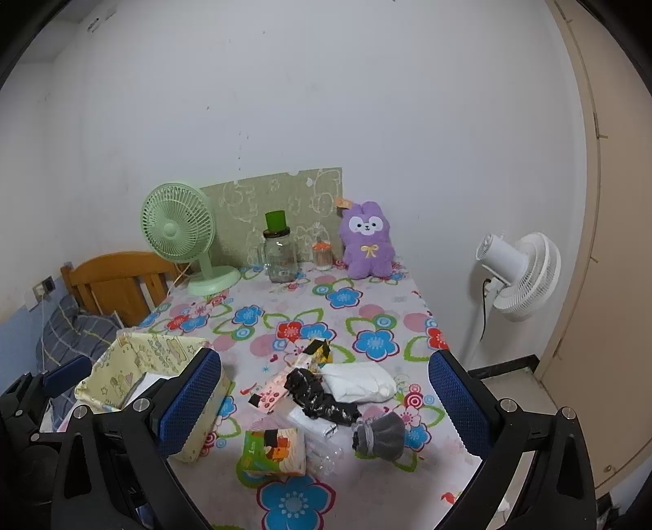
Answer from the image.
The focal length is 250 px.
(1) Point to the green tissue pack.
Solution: (273,451)
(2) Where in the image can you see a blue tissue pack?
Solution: This image doesn't seem to have a blue tissue pack in it.
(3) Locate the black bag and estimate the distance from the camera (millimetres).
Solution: (318,402), 278 mm
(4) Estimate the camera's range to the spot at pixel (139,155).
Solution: 632 mm.
